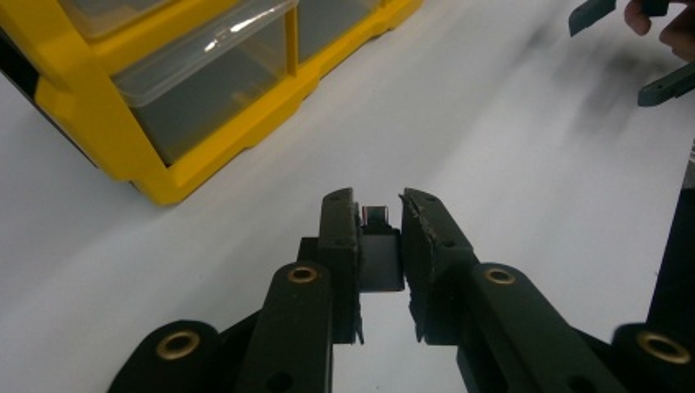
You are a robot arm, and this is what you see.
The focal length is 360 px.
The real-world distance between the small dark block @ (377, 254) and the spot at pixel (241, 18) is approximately 159mm.
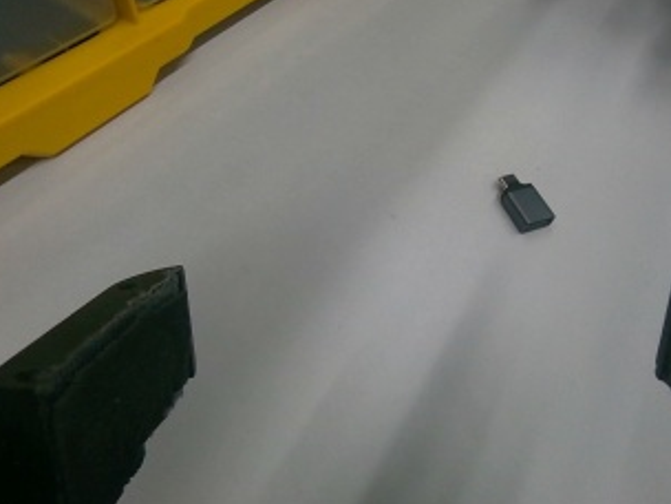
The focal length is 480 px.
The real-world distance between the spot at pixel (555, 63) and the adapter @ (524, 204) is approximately 121mm.
